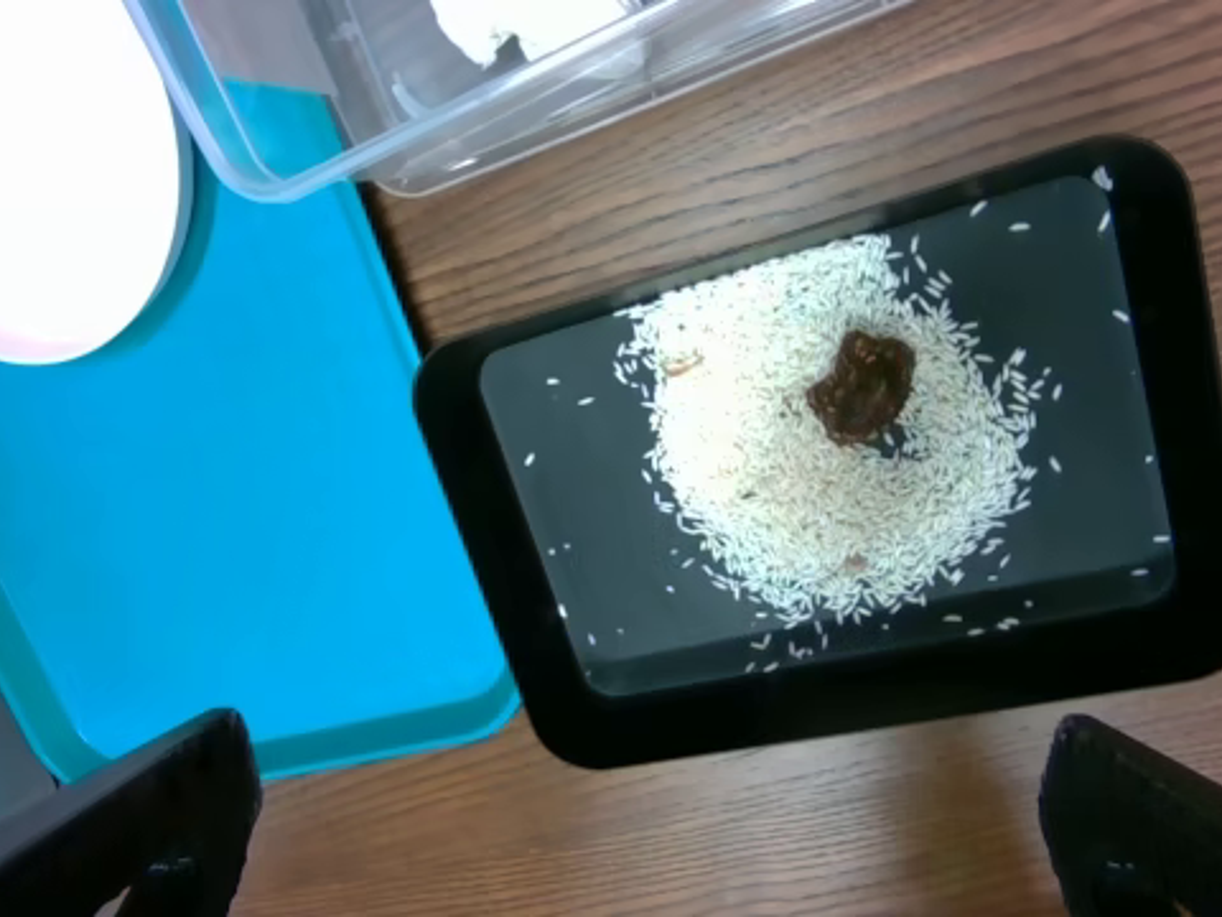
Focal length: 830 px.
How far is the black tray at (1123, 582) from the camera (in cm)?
29.8
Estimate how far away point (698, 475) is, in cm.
33.8
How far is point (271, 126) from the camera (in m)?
0.262
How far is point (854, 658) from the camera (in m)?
0.348
